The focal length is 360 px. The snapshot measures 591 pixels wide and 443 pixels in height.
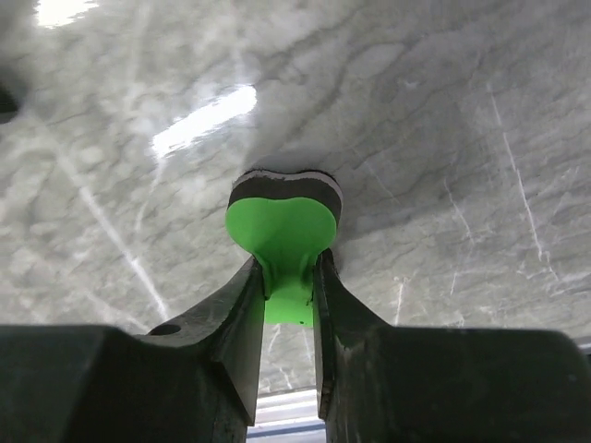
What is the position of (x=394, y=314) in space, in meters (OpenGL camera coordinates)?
(0.048, -0.050, -0.190)

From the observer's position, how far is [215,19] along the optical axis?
99mm

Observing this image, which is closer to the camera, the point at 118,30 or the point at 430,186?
the point at 118,30

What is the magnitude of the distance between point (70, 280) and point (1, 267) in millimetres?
34

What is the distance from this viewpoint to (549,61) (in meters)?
0.102

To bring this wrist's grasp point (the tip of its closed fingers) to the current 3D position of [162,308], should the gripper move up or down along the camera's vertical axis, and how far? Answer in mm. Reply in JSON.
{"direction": "down", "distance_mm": 31}

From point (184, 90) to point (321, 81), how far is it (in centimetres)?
4.3

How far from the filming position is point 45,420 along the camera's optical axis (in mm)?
29

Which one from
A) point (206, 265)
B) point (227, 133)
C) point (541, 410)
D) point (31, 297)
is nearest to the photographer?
point (541, 410)

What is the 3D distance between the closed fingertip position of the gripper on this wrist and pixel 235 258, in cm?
3.1

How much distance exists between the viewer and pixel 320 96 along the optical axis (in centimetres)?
11.2

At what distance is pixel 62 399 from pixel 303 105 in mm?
101

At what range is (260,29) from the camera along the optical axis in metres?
0.100

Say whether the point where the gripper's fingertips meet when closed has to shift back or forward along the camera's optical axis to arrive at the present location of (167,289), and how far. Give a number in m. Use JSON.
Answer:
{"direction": "forward", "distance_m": 0.037}

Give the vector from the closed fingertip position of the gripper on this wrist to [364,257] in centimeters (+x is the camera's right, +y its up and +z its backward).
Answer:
(3.3, 0.2, -1.2)

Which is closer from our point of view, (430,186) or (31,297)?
(430,186)

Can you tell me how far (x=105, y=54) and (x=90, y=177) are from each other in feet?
0.170

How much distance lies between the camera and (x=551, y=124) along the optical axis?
114 mm

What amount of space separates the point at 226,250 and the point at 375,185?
73 millimetres

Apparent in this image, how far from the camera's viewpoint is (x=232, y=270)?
6.81 inches

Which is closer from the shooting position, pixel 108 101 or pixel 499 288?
pixel 108 101

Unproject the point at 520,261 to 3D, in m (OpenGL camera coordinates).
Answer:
(0.095, -0.018, -0.158)

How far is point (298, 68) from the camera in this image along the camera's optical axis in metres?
0.107

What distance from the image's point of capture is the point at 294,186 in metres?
0.112

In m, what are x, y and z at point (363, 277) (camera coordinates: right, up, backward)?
(0.028, -0.027, -0.171)

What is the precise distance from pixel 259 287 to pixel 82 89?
0.087 metres

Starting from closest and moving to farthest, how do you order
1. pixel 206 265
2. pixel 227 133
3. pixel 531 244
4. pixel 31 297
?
pixel 227 133 → pixel 531 244 → pixel 206 265 → pixel 31 297
